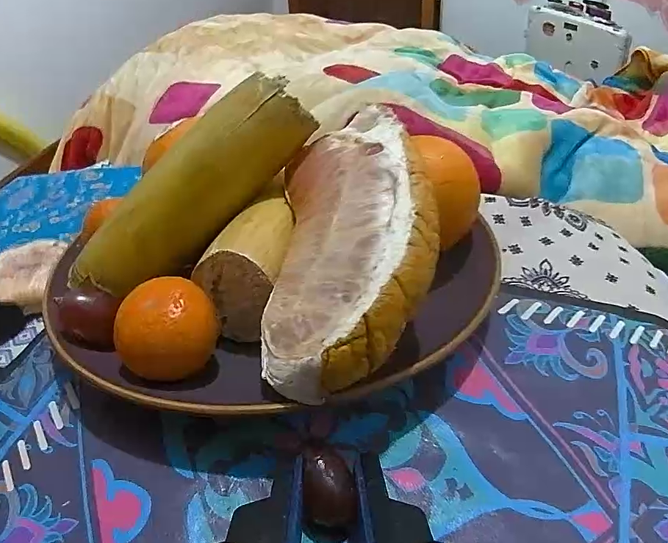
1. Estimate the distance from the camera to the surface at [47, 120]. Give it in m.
Maybe 1.244 metres.
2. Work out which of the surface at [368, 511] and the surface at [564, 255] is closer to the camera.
The surface at [368, 511] is closer.
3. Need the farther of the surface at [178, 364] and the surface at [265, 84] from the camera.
It would be the surface at [265, 84].
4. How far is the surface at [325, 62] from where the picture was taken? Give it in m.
About 0.612 metres from the camera.
